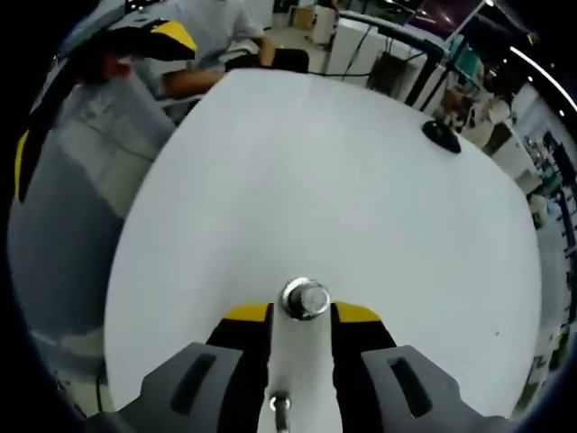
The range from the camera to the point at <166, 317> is 5.2 in.
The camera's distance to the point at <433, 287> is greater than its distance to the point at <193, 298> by 1.0 in.
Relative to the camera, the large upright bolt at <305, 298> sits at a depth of 3.9 in.
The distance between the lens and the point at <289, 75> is 12.1 in.
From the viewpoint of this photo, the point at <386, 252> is 7.2 in away.
